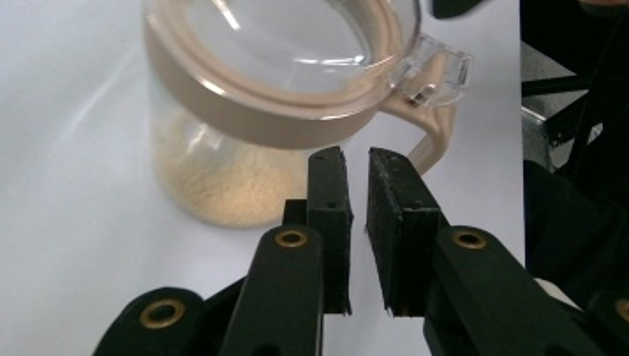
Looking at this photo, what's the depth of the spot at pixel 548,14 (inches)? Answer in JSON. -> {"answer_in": 48.0}
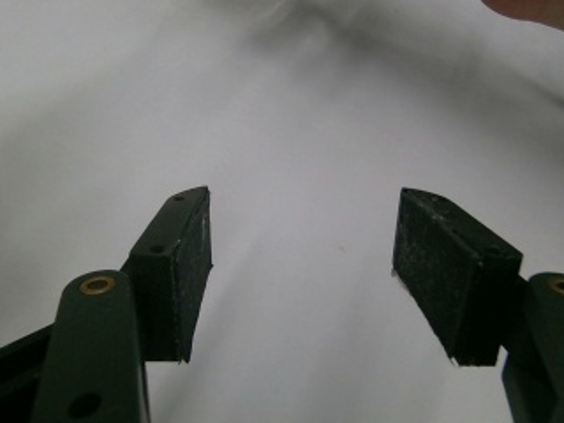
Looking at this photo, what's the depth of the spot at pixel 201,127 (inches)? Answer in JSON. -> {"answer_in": 8.1}
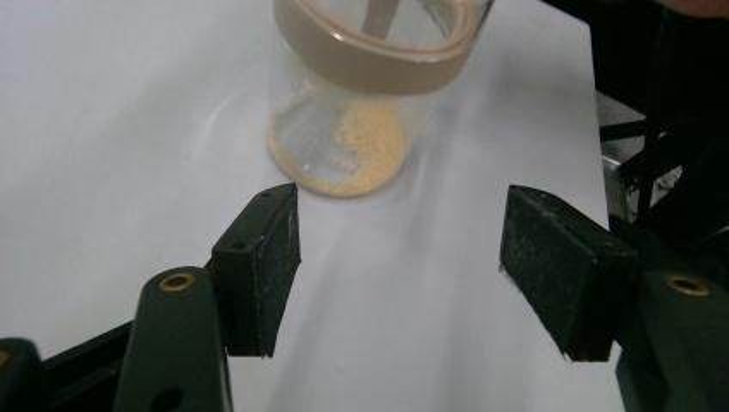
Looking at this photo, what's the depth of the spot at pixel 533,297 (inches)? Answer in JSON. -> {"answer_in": 3.5}
